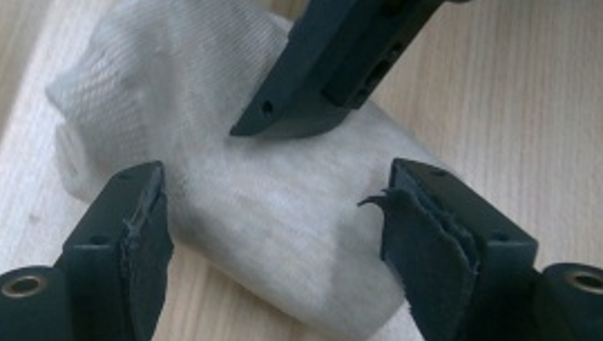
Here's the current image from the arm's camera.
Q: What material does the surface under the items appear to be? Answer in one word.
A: Wood
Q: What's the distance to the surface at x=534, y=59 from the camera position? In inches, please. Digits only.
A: 6.0
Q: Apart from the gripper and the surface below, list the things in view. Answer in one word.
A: Cloth
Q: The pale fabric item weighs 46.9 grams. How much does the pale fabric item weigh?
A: The pale fabric item weighs 46.9 grams.
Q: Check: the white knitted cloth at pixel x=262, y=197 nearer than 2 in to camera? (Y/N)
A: N
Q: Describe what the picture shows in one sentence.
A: A pale, ribbed piece of fabric that may be a sock lies on a light wood-grain surface, with the dark, worn parts of a gripper around and above it.
